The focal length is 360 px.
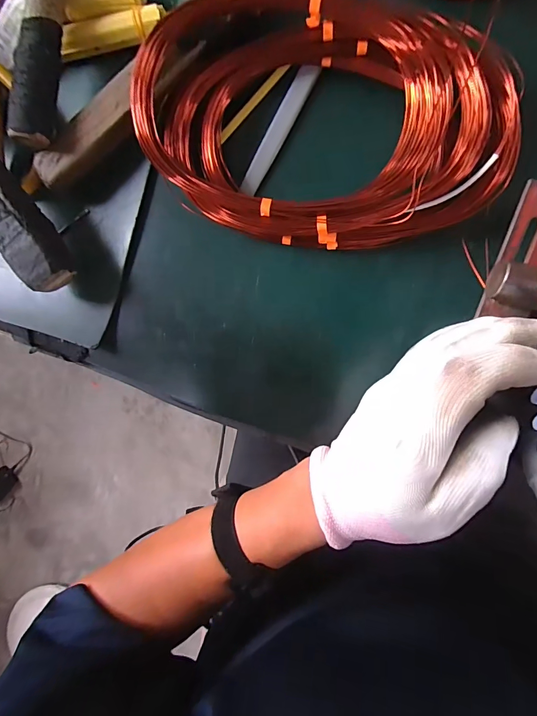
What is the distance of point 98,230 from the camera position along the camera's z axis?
29.3cm

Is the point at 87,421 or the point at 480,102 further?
the point at 87,421

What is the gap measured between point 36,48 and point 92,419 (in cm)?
116.9

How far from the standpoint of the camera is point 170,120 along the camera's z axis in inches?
9.94

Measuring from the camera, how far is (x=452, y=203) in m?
0.231

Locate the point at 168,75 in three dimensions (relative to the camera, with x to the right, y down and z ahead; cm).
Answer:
(-7.1, -20.2, 24.4)

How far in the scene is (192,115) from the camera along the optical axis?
0.250 meters

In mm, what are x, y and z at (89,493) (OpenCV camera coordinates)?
(-615, 461, 1253)

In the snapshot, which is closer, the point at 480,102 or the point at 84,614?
the point at 480,102

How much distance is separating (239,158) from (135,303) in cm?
14.1

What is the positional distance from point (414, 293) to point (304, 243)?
3.48 inches

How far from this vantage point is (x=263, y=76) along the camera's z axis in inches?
9.98

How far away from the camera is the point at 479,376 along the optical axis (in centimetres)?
16.1

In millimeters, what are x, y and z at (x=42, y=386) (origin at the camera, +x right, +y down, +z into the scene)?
(-783, 93, 1240)

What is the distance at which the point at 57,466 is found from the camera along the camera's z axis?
4.200 feet

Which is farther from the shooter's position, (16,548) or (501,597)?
(16,548)

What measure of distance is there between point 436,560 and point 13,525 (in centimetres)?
152.7

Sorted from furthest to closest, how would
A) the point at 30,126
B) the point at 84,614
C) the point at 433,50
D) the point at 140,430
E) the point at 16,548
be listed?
the point at 16,548, the point at 140,430, the point at 84,614, the point at 30,126, the point at 433,50

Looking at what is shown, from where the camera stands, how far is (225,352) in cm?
28.3

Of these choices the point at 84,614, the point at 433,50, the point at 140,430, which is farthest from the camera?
the point at 140,430

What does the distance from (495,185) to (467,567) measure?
28.2 centimetres

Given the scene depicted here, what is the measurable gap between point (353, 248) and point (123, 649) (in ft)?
1.033

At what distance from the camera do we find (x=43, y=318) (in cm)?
30.2
